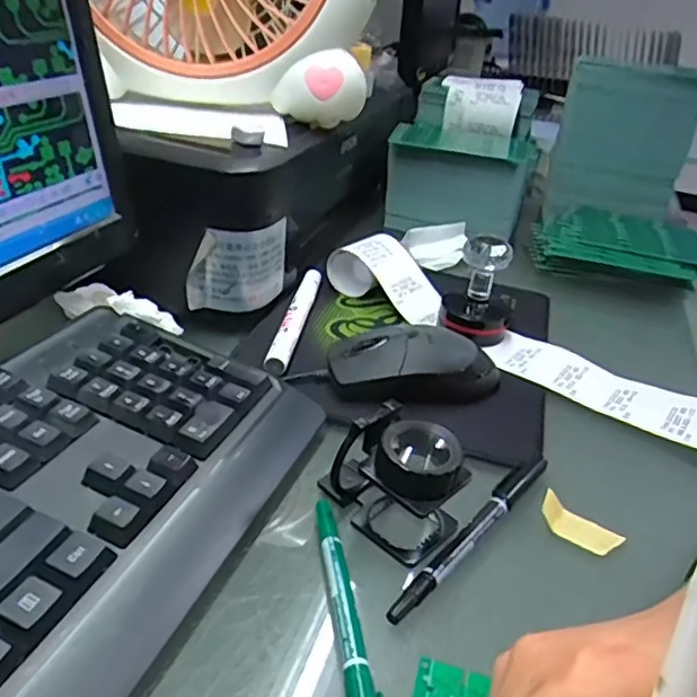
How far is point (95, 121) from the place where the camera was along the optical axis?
375mm

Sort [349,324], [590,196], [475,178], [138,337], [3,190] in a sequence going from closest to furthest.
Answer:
1. [3,190]
2. [138,337]
3. [349,324]
4. [475,178]
5. [590,196]

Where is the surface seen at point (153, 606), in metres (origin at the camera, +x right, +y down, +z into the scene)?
(-0.077, 0.102, 0.254)

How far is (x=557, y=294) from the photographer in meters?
0.599

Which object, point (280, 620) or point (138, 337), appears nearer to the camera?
point (280, 620)

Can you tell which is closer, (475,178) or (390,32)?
(475,178)

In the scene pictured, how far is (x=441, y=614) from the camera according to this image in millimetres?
281

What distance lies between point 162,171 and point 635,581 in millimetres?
356

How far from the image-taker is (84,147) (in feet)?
1.212

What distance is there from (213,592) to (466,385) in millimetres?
202

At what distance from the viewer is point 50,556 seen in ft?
0.807

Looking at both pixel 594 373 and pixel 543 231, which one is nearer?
pixel 594 373

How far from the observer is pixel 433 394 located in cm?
40.3

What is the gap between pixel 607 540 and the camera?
0.325 m

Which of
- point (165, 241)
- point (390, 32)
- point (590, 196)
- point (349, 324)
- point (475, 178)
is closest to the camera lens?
point (165, 241)

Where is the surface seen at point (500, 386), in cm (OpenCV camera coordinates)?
(10.2, 2.6, 43.2)

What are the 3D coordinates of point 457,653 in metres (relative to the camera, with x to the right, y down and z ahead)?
(0.045, 0.127, 0.267)

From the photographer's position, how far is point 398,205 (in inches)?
26.14

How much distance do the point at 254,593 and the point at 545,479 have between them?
175 millimetres

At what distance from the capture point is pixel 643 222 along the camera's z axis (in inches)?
26.92

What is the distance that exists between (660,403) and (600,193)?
33.3 centimetres

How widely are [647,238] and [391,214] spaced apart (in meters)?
0.258

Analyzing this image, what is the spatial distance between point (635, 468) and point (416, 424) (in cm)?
16.1
